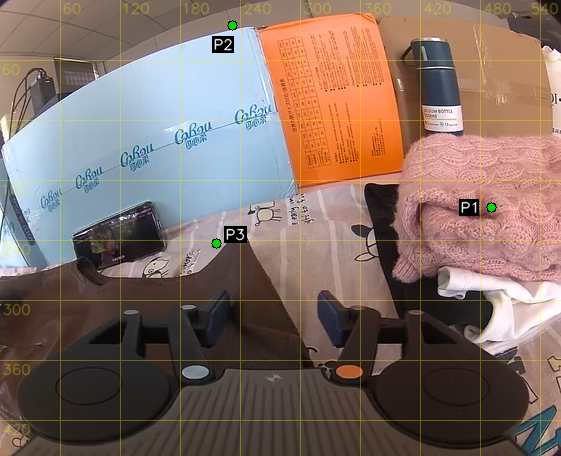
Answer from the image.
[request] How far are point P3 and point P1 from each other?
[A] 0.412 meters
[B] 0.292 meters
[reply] [B] 0.292 meters
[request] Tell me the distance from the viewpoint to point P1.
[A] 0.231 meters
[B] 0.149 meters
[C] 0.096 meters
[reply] [C] 0.096 meters
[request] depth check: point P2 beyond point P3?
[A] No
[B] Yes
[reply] [B] Yes
